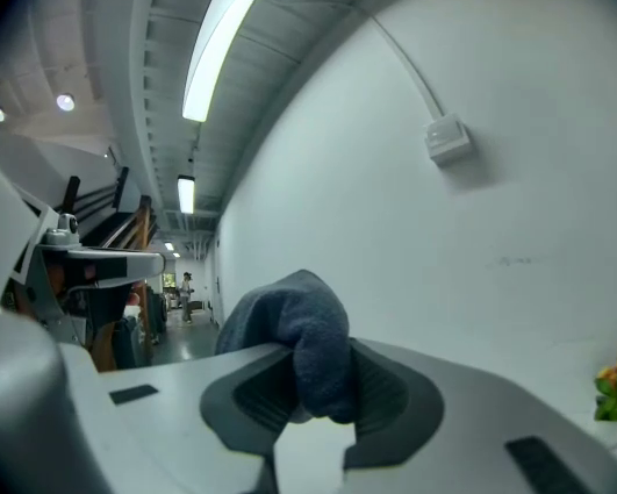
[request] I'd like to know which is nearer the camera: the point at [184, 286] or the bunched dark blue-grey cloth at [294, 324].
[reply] The bunched dark blue-grey cloth at [294, 324].
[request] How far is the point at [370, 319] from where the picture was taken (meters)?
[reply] 0.456m.
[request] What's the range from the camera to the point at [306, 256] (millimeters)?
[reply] 735mm.
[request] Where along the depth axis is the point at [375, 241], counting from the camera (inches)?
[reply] 18.0in.
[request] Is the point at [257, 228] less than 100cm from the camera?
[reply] No.
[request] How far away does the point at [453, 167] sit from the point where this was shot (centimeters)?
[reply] 28.5cm.
